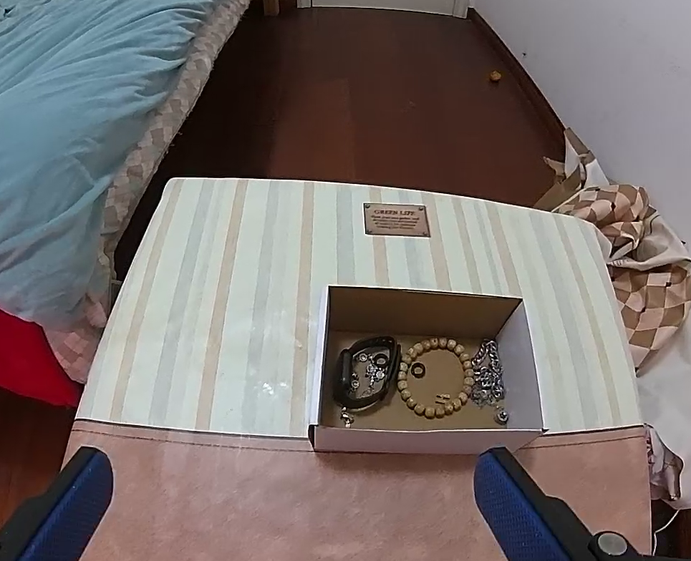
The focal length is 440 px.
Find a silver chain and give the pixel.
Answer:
[487,372]

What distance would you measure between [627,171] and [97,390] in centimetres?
127.7

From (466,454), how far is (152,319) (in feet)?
1.068

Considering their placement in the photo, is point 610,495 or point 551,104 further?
point 551,104

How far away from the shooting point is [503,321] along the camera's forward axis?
0.389 meters

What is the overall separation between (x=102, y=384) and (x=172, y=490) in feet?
0.418

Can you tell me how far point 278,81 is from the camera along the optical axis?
154.4cm

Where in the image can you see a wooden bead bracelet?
[437,376]

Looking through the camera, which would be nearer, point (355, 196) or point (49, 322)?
point (49, 322)

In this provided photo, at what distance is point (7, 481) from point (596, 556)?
3.393 feet

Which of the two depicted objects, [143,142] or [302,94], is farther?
[302,94]

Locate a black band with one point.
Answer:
(362,372)

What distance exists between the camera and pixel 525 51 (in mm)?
1556

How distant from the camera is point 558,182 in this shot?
0.969 metres

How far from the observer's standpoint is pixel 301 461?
0.339 metres

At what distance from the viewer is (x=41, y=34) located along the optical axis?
62.6 centimetres

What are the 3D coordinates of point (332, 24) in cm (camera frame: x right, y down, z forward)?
(-2.7, -127.7, 192.7)

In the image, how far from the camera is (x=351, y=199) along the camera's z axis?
0.520m

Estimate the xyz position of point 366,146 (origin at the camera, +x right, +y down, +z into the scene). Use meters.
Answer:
(0.070, -0.414, 1.316)

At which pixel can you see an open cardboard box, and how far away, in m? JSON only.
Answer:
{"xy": [527, 365], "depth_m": 0.341}

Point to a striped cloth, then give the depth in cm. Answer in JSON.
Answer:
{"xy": [230, 295], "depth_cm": 43.2}

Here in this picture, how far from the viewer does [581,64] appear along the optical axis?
3.809ft
